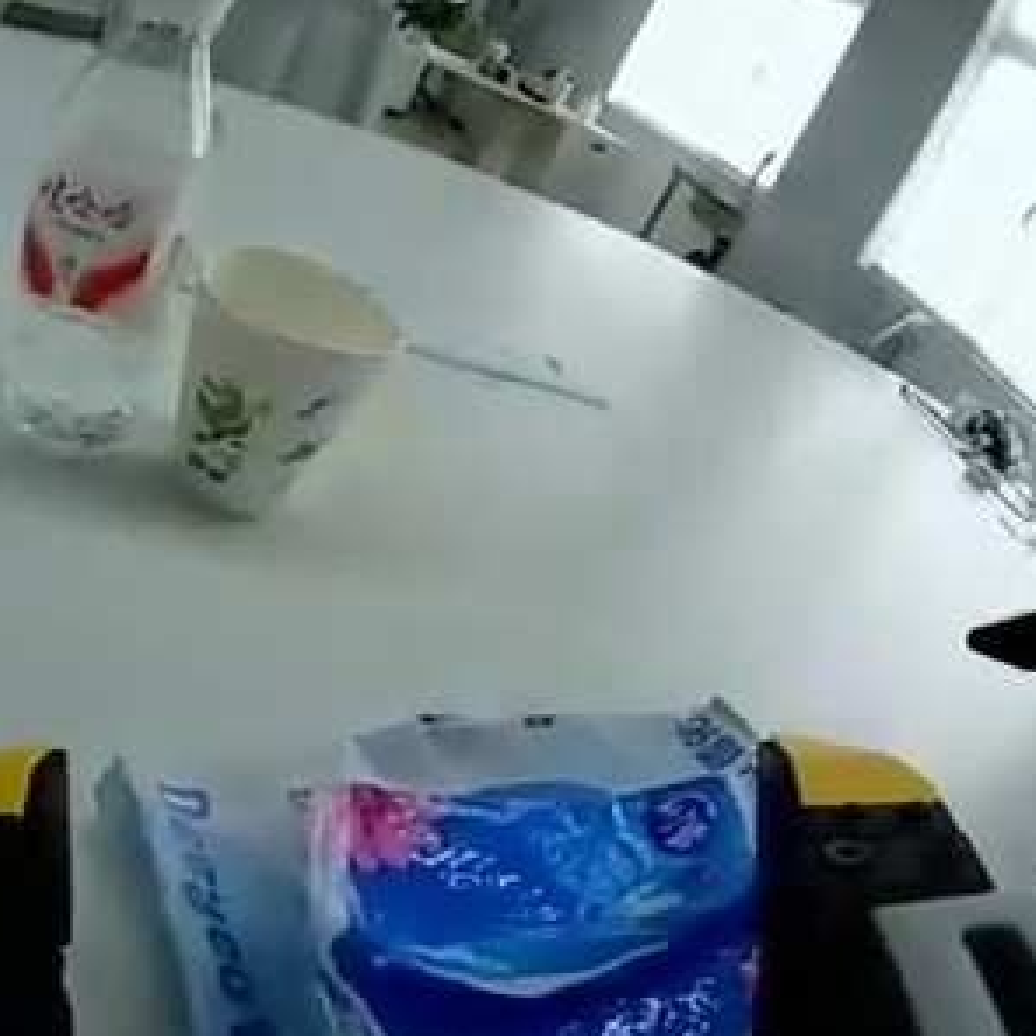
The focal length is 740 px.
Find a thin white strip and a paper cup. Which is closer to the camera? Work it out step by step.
Thin white strip: at (502, 372), depth ~ 46.8 cm
Paper cup: at (267, 376), depth ~ 22.8 cm
Comparison: 22.8 < 46.8
Answer: paper cup
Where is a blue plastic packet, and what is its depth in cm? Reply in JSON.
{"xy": [495, 981], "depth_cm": 10.8}
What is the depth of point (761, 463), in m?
0.55
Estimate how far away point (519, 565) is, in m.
0.31
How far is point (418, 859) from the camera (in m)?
0.15
